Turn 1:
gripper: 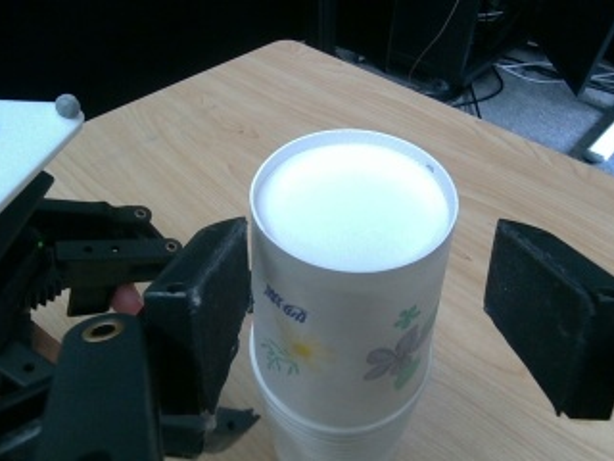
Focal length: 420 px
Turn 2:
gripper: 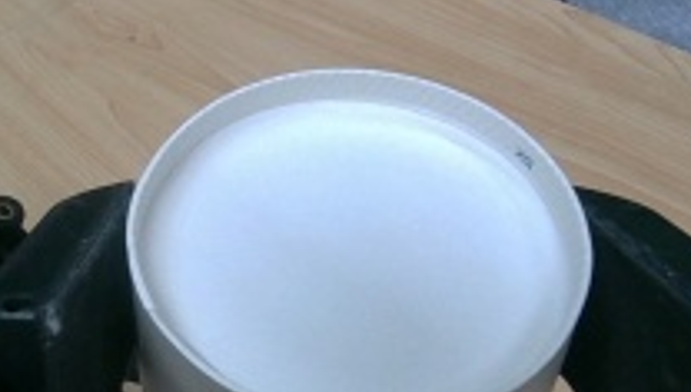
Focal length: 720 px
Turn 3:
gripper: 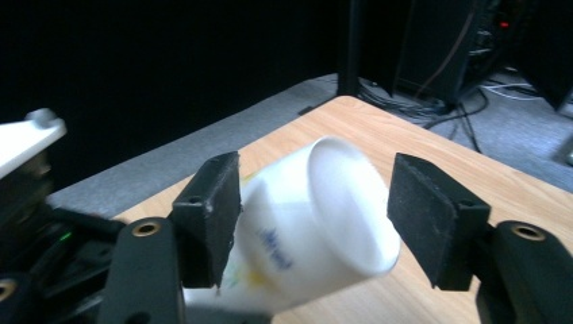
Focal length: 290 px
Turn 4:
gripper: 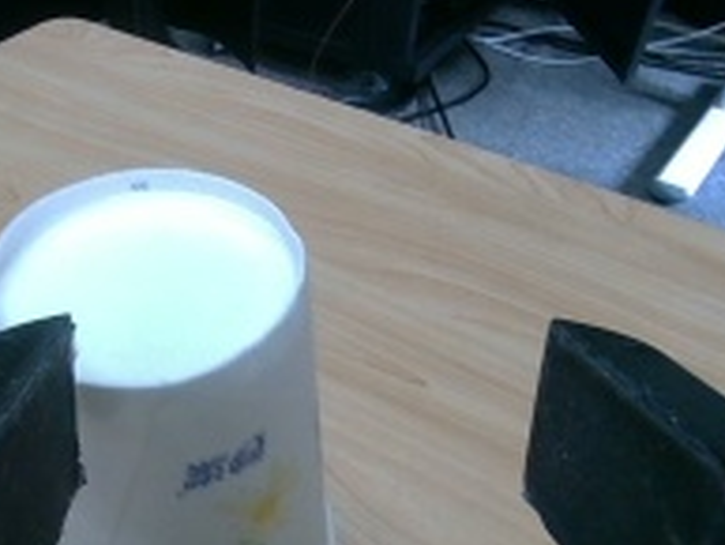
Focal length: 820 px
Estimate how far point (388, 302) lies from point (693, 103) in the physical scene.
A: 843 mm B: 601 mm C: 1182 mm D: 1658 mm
D
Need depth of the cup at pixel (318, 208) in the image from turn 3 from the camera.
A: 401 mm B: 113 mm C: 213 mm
B
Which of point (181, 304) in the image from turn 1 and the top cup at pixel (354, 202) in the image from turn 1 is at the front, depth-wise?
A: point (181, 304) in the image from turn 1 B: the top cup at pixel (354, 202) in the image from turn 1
A
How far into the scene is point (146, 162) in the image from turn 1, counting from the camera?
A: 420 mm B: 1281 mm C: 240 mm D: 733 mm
A
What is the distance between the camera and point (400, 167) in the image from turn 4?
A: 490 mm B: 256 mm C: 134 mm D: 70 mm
A
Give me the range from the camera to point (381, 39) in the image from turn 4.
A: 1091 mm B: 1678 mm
B
